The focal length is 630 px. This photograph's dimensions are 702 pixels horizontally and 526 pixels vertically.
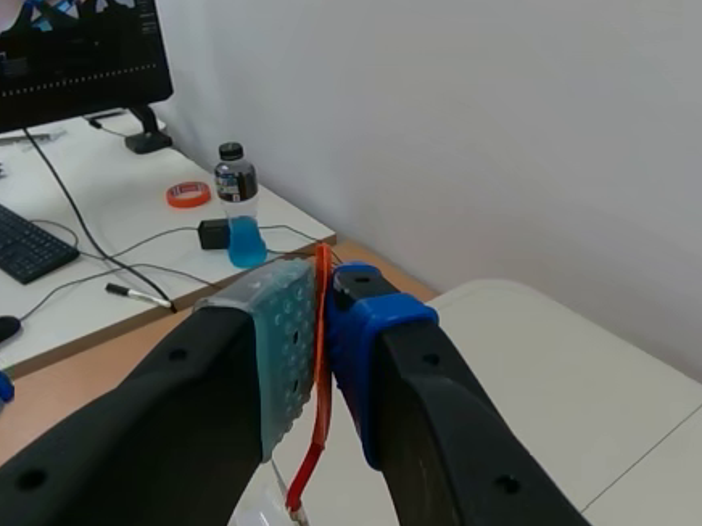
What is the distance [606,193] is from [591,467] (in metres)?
0.355

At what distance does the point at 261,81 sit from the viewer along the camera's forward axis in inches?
50.81

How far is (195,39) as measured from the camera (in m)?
1.463

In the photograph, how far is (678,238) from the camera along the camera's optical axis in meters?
0.672

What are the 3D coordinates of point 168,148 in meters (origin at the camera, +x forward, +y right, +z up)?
(1.668, -0.474, 0.298)

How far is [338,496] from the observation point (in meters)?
0.489

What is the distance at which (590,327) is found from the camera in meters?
0.640

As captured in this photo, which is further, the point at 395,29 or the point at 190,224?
the point at 190,224

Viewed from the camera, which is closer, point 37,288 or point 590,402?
point 590,402

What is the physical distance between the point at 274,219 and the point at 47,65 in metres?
0.562

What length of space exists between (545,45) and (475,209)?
271 millimetres

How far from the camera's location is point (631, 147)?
0.677 m

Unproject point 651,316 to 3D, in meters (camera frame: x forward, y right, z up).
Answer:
(0.739, 0.362, -0.064)

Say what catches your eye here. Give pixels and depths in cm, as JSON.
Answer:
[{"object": "monitor", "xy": [7, 10], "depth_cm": 124.1}]

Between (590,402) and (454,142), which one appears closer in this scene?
(590,402)

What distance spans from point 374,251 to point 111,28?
740 mm

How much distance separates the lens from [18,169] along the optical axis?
1595 mm

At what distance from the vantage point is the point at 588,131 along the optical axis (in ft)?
2.349
